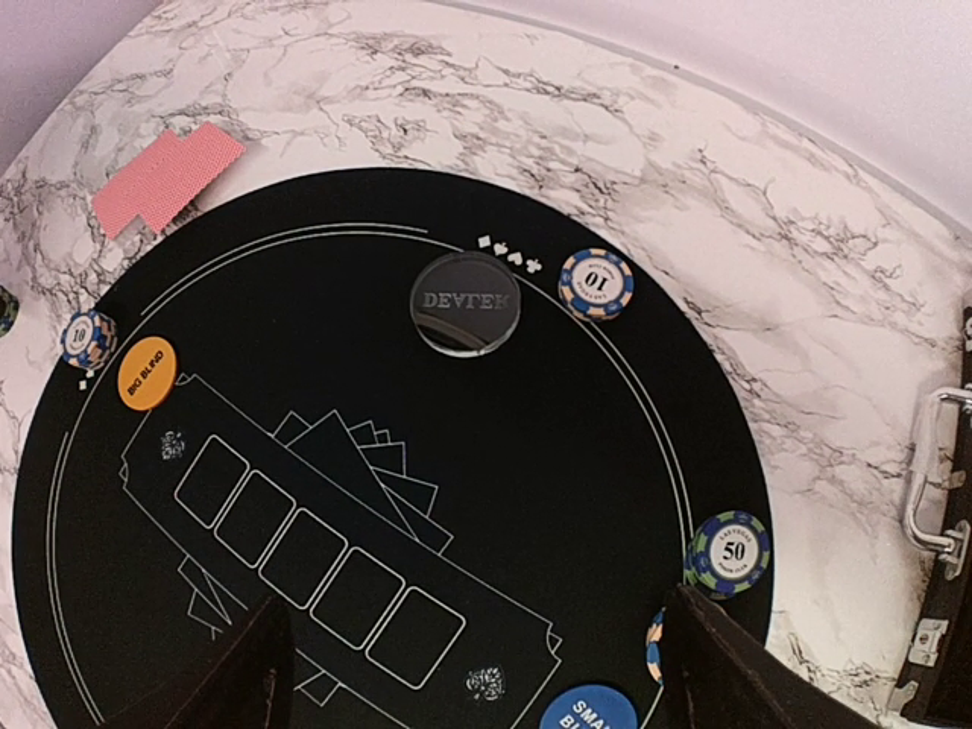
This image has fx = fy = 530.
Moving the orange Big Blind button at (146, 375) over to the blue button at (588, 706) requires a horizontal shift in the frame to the right.
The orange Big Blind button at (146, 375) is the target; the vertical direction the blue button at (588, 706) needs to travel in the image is up.
